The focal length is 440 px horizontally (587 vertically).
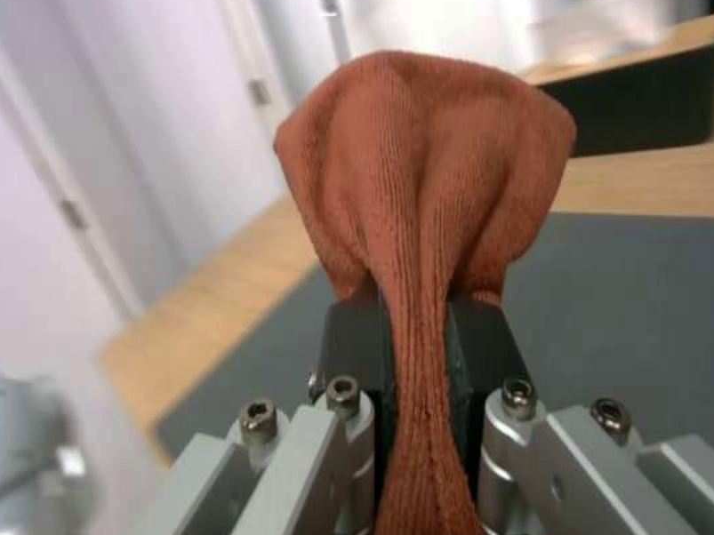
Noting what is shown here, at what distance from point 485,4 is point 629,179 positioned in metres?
0.362

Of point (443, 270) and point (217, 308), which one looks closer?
point (443, 270)

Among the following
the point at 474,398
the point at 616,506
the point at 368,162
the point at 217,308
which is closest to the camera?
the point at 616,506

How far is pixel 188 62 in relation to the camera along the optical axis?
3.145 ft

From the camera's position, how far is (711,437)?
0.242 metres

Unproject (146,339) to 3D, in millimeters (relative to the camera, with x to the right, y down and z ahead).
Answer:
(-324, 84, 678)

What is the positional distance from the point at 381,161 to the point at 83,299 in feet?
2.775

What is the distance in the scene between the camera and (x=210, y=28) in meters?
0.980

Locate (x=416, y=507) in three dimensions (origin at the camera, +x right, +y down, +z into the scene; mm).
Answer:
(13, 39, 93)

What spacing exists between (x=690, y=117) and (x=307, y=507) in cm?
55.9

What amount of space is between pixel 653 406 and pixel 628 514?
0.263m

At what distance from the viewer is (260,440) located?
0.088m

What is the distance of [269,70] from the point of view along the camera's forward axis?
42.69 inches

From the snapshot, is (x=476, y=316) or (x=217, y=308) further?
(x=217, y=308)

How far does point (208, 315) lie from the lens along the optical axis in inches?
25.56

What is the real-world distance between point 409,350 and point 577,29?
20.36 inches

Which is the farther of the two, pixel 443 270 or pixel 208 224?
pixel 208 224

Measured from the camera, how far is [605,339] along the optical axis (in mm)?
322

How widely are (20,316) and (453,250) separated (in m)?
0.901

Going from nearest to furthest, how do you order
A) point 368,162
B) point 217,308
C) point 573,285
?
point 368,162 → point 573,285 → point 217,308

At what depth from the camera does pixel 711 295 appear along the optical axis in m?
0.313

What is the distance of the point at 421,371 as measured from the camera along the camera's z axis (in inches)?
4.14

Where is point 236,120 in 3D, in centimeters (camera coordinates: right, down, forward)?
(-27.9, -25.5, 102.5)
